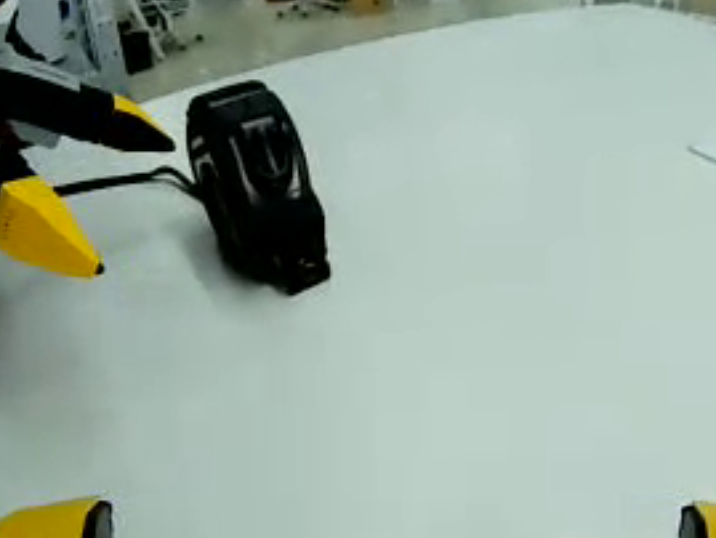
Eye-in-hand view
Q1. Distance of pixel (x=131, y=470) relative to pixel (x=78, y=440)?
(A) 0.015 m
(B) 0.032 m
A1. (B) 0.032 m

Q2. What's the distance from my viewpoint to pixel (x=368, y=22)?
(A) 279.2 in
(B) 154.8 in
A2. (B) 154.8 in

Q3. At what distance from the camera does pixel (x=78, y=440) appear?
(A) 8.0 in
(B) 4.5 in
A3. (A) 8.0 in

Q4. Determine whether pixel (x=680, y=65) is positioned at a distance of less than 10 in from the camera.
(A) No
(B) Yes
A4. (A) No

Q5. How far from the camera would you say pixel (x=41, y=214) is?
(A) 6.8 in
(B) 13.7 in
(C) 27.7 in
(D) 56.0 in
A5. (A) 6.8 in

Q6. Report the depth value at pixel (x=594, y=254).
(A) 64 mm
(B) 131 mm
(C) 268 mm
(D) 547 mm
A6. (C) 268 mm

